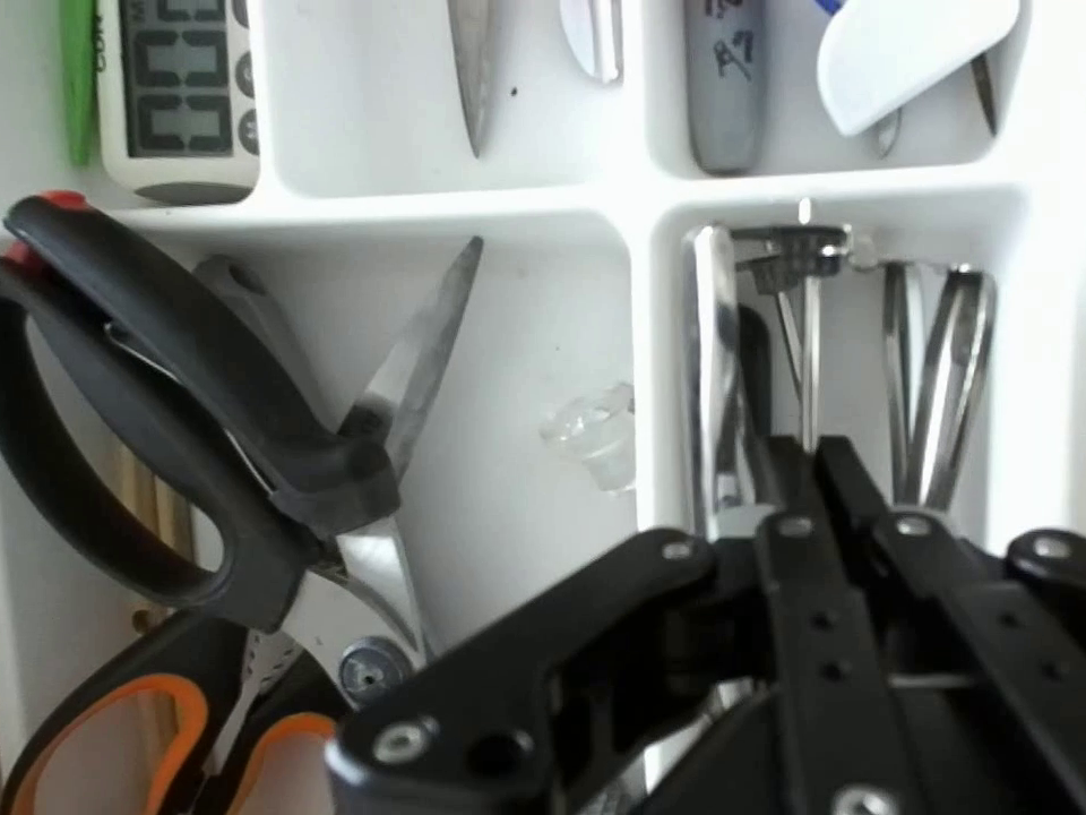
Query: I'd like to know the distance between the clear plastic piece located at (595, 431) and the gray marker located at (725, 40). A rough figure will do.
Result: 4 in.
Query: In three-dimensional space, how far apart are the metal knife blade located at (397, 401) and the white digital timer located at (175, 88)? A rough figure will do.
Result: 4 in.
